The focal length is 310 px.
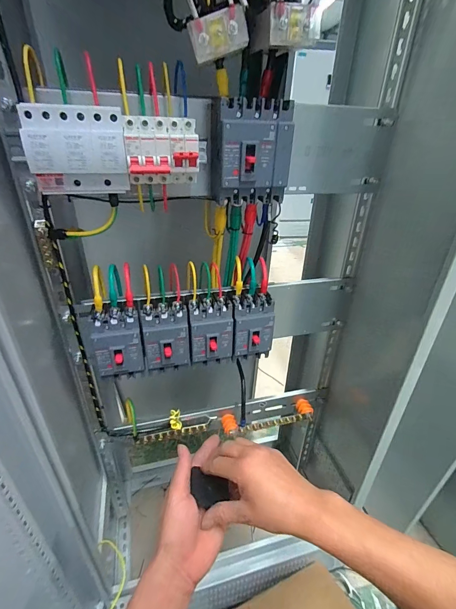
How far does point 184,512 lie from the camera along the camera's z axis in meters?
0.37

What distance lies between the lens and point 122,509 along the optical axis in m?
0.87

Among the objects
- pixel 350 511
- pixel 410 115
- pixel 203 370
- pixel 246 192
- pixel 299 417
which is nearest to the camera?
pixel 350 511

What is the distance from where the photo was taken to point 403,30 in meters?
0.46

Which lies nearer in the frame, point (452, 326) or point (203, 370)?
point (452, 326)

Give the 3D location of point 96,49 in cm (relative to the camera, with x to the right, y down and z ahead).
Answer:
(-22.9, -44.3, 53.8)

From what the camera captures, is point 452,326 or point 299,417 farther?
point 299,417

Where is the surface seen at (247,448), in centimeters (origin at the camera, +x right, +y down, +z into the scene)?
(2.6, 19.0, 40.9)

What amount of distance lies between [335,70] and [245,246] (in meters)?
0.39

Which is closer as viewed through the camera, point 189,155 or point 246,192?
point 189,155

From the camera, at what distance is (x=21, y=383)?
13.13 inches

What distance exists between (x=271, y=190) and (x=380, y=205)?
0.25 m

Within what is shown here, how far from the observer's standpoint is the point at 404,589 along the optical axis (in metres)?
0.29

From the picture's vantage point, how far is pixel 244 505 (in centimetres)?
36.0

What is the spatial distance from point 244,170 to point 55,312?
1.234 feet

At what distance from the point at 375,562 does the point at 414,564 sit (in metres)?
0.04

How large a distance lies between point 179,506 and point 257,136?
0.47 metres

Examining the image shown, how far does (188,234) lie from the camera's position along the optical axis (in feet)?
2.44

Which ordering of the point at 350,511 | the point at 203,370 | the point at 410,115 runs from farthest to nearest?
the point at 203,370 > the point at 410,115 > the point at 350,511

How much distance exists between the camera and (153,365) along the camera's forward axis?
0.54 metres

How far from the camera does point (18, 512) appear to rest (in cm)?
34.5

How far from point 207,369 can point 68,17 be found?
970 mm

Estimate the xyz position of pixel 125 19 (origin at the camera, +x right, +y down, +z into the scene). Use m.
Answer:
(-0.179, -0.495, 0.537)
